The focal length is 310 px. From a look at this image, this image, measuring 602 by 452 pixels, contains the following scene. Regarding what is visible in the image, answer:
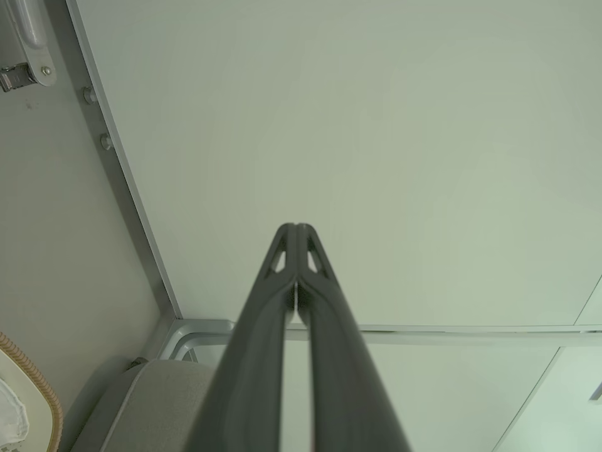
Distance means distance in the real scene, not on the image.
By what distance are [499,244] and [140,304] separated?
0.87m

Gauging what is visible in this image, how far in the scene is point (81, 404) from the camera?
1.925 ft

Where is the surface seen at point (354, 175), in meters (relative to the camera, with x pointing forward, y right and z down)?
(0.617, 0.105, -0.099)

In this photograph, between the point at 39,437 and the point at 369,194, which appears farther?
the point at 369,194

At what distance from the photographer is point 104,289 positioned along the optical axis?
0.66m

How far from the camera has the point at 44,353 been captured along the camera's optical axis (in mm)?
505

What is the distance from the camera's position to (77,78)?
1.863ft

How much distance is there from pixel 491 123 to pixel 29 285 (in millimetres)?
820

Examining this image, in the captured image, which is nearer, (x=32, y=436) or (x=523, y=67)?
(x=32, y=436)

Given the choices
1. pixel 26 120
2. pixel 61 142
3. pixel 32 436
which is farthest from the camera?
pixel 61 142

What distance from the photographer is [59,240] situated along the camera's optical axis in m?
0.54

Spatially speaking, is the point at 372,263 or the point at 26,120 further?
the point at 372,263

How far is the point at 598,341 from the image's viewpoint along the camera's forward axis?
799mm

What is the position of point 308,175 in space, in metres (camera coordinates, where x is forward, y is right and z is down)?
(0.623, 0.015, -0.101)

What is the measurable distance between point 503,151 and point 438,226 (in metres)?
0.19

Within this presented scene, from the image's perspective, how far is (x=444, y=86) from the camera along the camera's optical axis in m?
0.51

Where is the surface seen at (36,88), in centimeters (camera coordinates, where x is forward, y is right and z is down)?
(47.8, -44.4, -23.1)

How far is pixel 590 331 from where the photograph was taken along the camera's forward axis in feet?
2.65

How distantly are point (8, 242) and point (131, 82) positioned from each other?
331mm

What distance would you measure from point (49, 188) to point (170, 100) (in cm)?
26.4

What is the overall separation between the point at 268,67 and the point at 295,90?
0.197 feet

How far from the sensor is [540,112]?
517 millimetres

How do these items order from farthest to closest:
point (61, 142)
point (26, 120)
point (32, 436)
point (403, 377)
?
1. point (403, 377)
2. point (61, 142)
3. point (26, 120)
4. point (32, 436)
